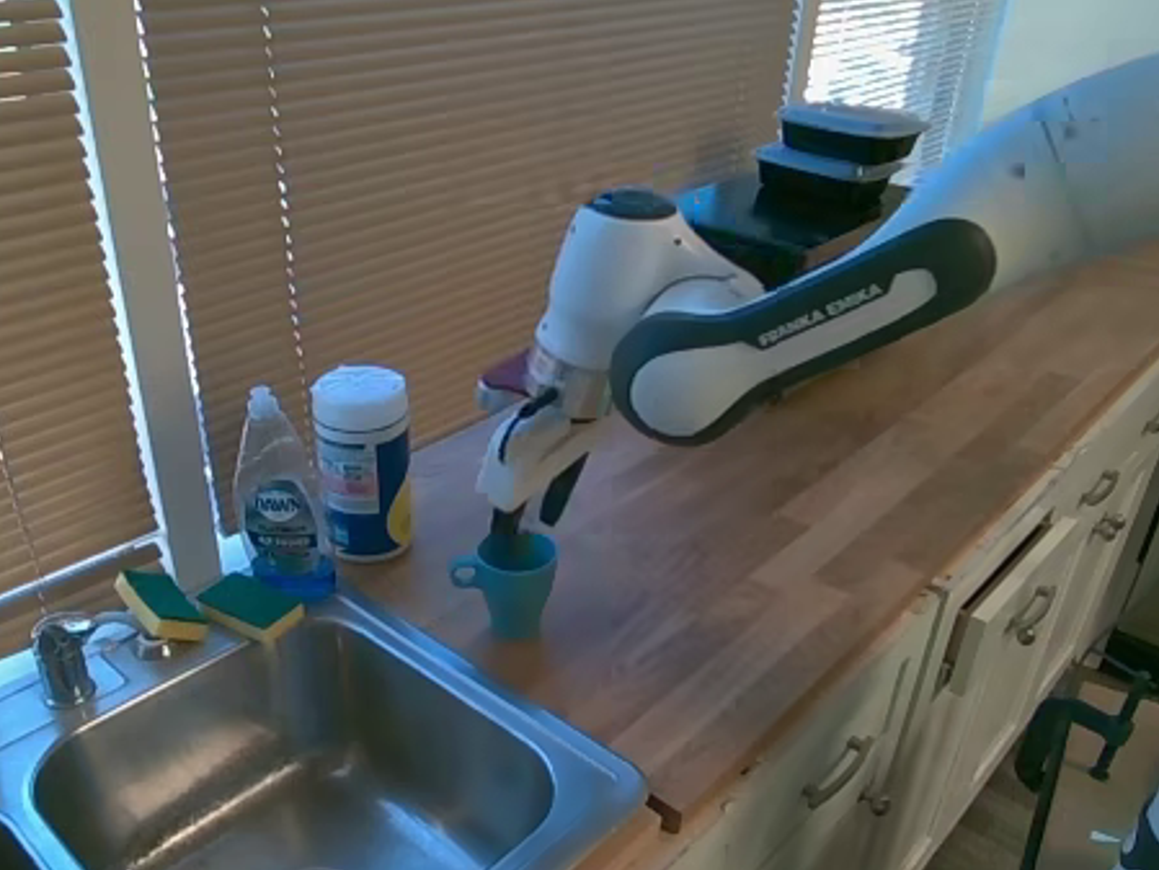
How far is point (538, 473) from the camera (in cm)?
88.9
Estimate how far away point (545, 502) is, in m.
1.027
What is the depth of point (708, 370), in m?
0.711
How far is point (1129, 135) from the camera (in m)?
0.604
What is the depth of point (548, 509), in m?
1.029
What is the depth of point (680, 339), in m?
0.714
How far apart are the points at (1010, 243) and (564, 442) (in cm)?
37.4
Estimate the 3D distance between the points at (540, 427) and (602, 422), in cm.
12.5
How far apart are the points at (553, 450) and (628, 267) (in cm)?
17.7
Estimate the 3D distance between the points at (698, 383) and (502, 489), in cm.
20.8
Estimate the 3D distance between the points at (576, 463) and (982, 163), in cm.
43.3
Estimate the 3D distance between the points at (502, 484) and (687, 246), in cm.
23.7
